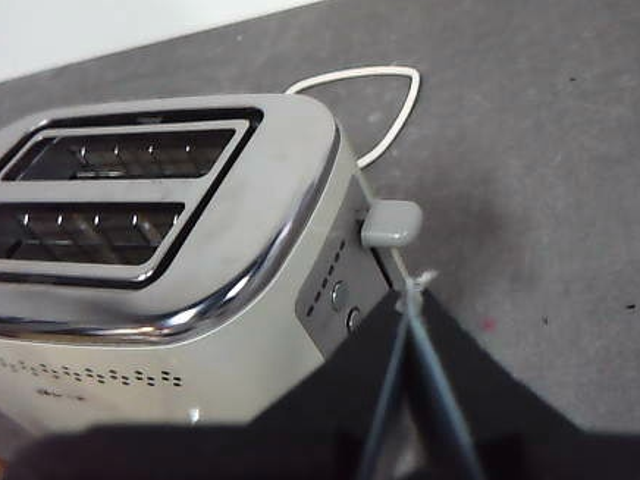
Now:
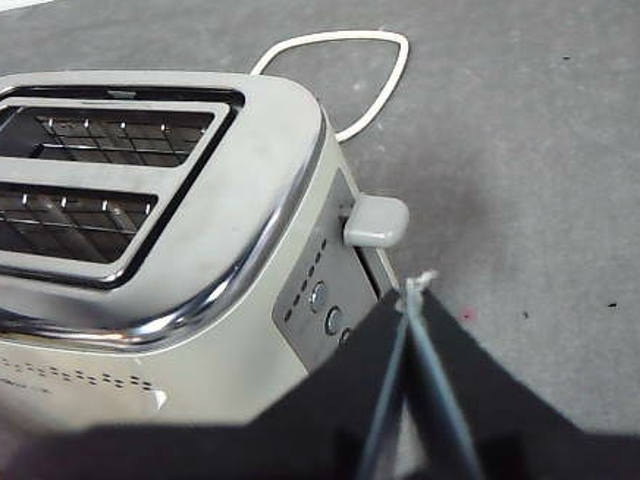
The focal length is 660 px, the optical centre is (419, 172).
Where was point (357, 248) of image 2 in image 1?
[373, 250]
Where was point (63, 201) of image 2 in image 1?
[96, 219]
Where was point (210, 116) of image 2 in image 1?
[232, 132]
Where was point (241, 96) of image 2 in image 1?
[260, 112]
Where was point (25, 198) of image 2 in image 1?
[60, 219]
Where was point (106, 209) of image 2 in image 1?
[136, 223]
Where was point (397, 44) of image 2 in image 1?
[408, 77]
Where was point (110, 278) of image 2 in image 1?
[141, 277]
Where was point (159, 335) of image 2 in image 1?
[188, 326]
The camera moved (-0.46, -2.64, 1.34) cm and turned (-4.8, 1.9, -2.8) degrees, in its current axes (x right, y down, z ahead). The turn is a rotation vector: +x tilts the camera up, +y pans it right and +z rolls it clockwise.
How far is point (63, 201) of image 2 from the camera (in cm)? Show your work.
In image 1: (96, 219)
Lens distortion: small
With the camera's turn undone = (96, 219) rotated by (4.8, -1.9, 2.8) degrees = (68, 147)
Parallax in y = 147 - 201 = -54 px
Pixels from centre = 147 - 172 = -25 px
Depth = (focal length × move down - pixels from centre × move ahead) / parallax = (660 × (-2.64) - (-25) × 1.34) / (-54) = (-1742.4 - (-33.5)) / (-54) = -1708.9 / (-54) = 31.6 cm
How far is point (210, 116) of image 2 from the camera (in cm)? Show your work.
In image 1: (232, 132)
Lens distortion: small
With the camera's turn undone = (232, 132) rotated by (4.8, -1.9, 2.8) degrees = (210, 66)
Parallax in y = 66 - 116 = -50 px
Pixels from centre = 66 - 172 = -106 px
Depth = (focal length × move down - pixels from centre × move ahead) / parallax = (660 × (-2.64) - (-106) × 1.34) / (-50) = (-1742.4 - (-142.04)) / (-50) = -1600.36 / (-50) = 32.0 cm
